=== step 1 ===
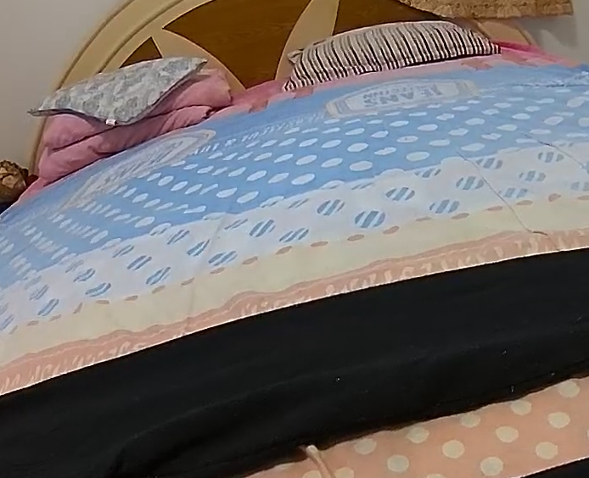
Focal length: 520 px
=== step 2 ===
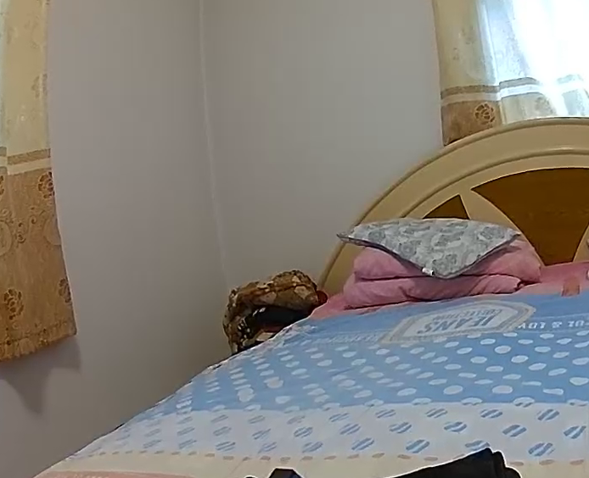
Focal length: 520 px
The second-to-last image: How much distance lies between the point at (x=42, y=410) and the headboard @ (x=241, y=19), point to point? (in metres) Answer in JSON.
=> {"estimate_m": 1.60}
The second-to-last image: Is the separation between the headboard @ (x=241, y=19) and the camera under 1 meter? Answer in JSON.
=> {"estimate": false}
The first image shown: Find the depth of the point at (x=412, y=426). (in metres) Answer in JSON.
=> {"estimate_m": 0.22}
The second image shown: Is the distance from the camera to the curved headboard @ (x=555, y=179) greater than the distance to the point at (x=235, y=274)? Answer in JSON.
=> {"estimate": false}
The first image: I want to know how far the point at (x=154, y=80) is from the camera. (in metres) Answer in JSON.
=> {"estimate_m": 1.36}
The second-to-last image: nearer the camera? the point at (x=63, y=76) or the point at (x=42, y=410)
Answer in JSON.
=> {"estimate": "point at (x=42, y=410)"}
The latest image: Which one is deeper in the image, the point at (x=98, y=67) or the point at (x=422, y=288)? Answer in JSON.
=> {"estimate": "point at (x=98, y=67)"}
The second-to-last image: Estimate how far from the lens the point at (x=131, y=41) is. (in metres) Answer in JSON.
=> {"estimate_m": 1.73}
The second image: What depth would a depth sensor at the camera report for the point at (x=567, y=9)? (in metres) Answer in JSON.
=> {"estimate_m": 1.64}
